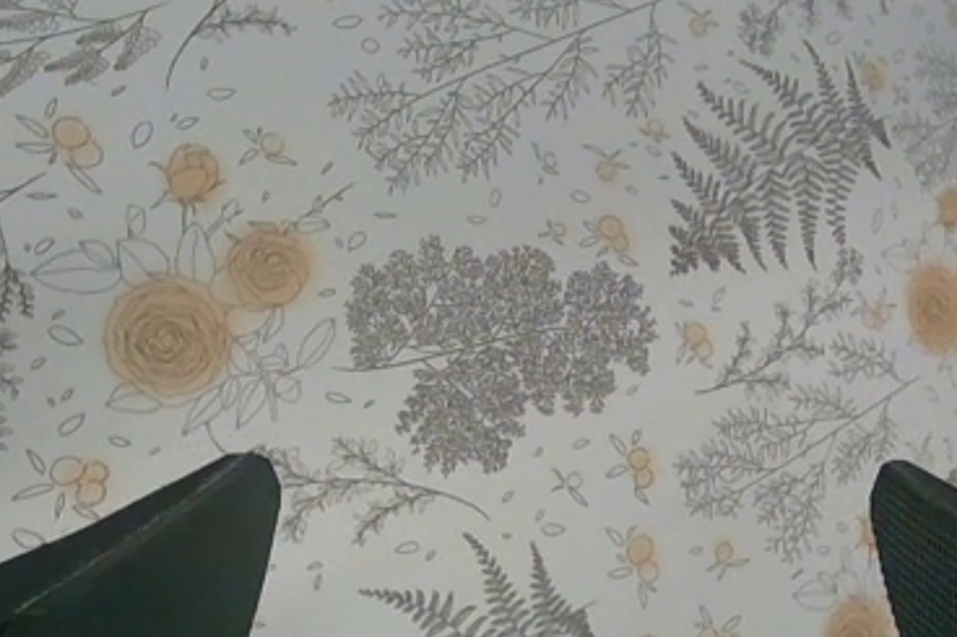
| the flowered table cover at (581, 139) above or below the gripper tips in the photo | above |
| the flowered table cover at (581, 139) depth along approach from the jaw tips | 25.4 cm |
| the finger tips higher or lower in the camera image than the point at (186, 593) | higher |
